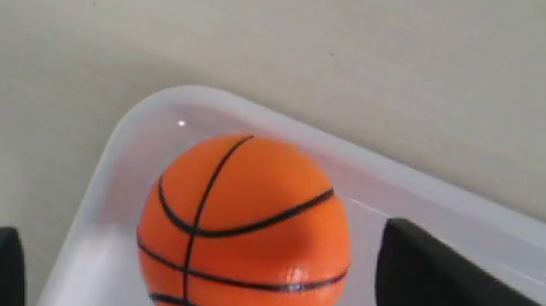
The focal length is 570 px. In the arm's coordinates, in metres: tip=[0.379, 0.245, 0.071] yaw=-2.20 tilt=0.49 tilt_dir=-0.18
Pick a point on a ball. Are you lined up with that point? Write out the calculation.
Ball: pixel (242, 235)
Spot straight below the gripper: (210, 253)
Offset right in the image ~ 0.008 m
Offset up in the image ~ 0.004 m
Image right, in the arm's axes = (cos(yaw), sin(yaw)) = (cos(-2.20), sin(-2.20)) = (-0.589, -0.808)
Image up, in the arm's axes = (-sin(yaw), cos(yaw)) = (0.808, -0.589)
Move = offset right * image right + offset up * image up = 0.008 * (-0.589, -0.808) + 0.004 * (0.808, -0.589) = (-0.001, -0.009) m
New position = tip + move = (0.379, 0.245) + (-0.001, -0.009) = (0.378, 0.236) m
Distance to move = sqrt((-0.001)**2 + (-0.009)**2) = 0.009 m
Lined up (within 0.02 m)? 0.009 < 0.02, so yes
